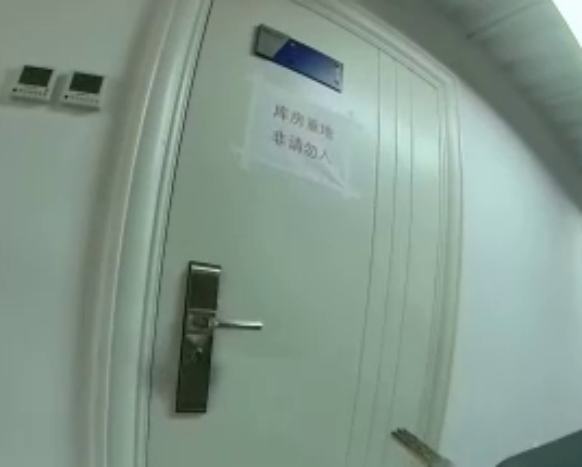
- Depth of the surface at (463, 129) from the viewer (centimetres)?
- 132.5 cm
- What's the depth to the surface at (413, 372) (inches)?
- 37.6 in
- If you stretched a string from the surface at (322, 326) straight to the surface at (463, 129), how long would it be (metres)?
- 1.053 m
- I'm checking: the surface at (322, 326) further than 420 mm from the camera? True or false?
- true
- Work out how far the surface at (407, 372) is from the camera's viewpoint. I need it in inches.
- 37.1 in
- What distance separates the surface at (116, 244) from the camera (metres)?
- 0.592 m
